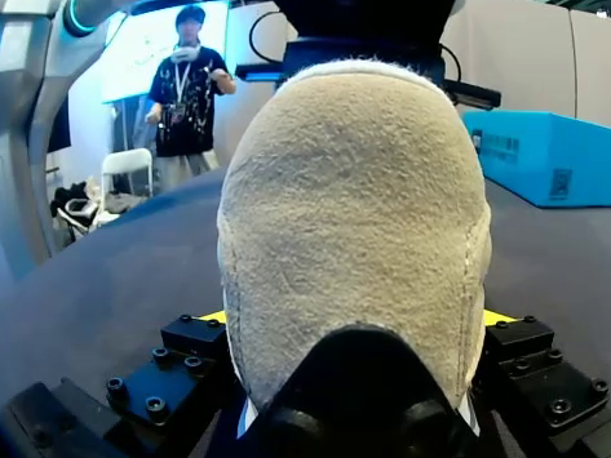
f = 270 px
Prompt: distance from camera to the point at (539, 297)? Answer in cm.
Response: I'd estimate 13.4 centimetres.

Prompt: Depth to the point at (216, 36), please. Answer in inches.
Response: About 60.6 inches.

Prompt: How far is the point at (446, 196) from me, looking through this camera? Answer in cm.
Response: I'd estimate 5.6 centimetres.

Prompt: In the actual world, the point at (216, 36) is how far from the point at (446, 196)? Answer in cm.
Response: 213.6 centimetres or so.

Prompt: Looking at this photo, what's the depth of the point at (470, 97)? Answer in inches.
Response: About 4.0 inches.

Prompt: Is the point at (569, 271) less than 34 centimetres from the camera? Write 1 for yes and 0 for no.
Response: 1

